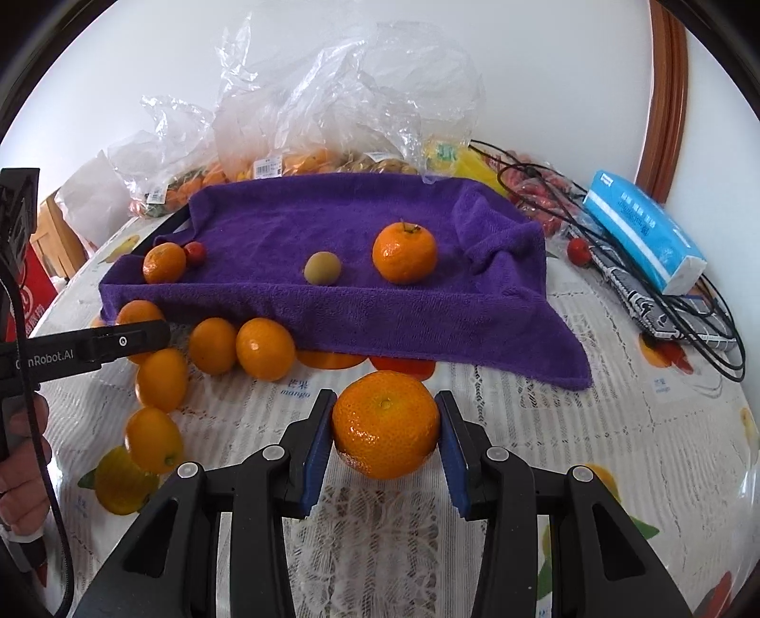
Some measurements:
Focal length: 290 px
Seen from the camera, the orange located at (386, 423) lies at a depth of 9.3 cm.
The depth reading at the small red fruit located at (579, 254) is 23.4 cm.
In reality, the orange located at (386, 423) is 3.8 cm wide.
